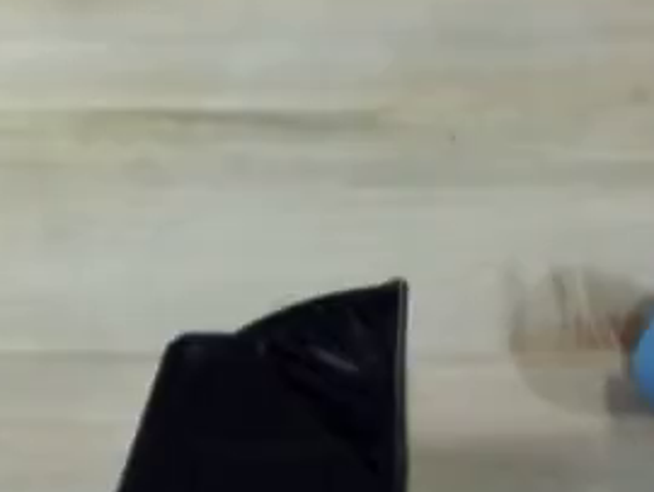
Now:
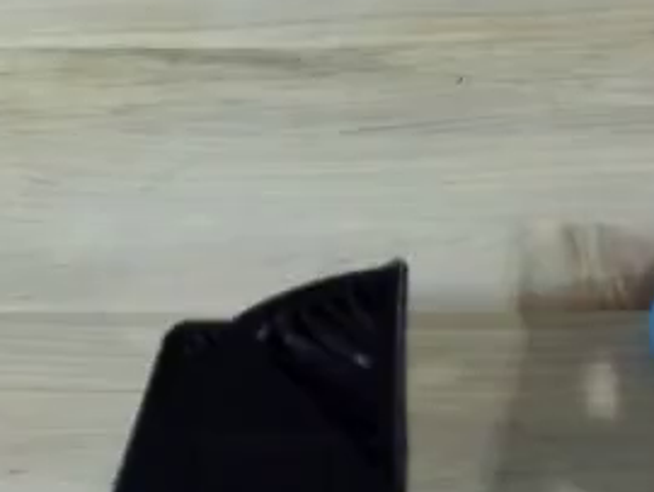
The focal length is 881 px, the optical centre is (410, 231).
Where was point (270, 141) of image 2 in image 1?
[274, 193]
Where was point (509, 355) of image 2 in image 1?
[501, 392]
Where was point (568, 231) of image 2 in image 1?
[556, 274]
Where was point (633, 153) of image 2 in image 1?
[615, 204]
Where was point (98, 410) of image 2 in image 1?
[101, 446]
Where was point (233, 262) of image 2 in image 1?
[237, 304]
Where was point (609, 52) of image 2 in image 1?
[589, 113]
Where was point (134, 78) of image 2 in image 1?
[149, 136]
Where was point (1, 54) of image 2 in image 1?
[26, 115]
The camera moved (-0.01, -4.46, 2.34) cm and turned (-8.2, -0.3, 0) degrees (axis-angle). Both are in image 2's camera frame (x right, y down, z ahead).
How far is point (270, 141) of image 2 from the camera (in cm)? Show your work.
Match in image 1: (274, 193)
Lens distortion: small
Corrected for the turn = (274, 193) rotated by (8.2, 0.3, 0) degrees = (277, 65)
Parallax in y = 65 - 141 = -76 px
Pixels from centre = 65 - 231 = -166 px
Depth = (focal length * move down - pixels from centre * move ahead) / parallax = (881 * (-4.46) - (-166) * 2.34) / (-76) = (-3929.26 - (-388.44)) / (-76) = -3540.82 / (-76) = 46.6 cm
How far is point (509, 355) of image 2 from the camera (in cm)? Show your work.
Match in image 1: (501, 392)
Lens distortion: small
Corrected for the turn = (501, 392) rotated by (8.2, 0.3, 0) degrees = (504, 264)
Parallax in y = 264 - 355 = -91 px
Pixels from centre = 264 - 231 = 33 px
Depth = (focal length * move down - pixels from centre * move ahead) / parallax = (881 * (-4.46) - 33 * 2.34) / (-91) = (-3929.26 - 77.22) / (-91) = -4006.48 / (-91) = 44.0 cm
